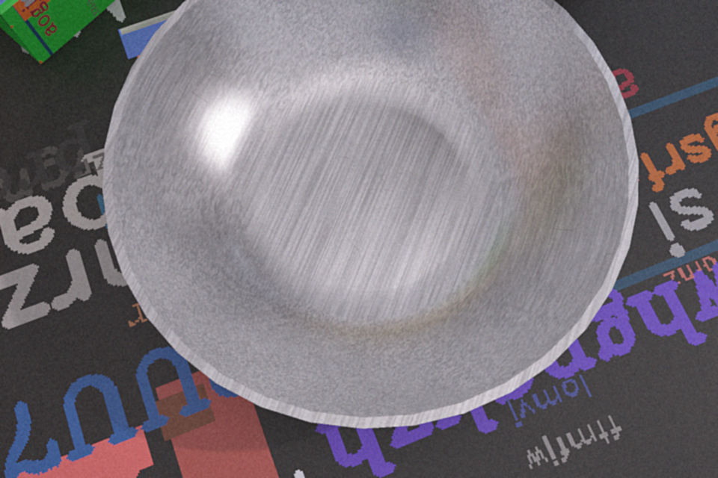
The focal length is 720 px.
the bowl at (x=370, y=199) to pixel (x=509, y=32) dist: 3 inches.
camera range to pixel (x=660, y=209): 11 inches.
3D distance between pixel (x=179, y=48) and pixel (x=564, y=239): 6 inches.
depth to the bowl at (x=370, y=199): 11 inches.
camera-nearest of pixel (x=564, y=239) and pixel (x=394, y=91): Pixel (x=564, y=239).
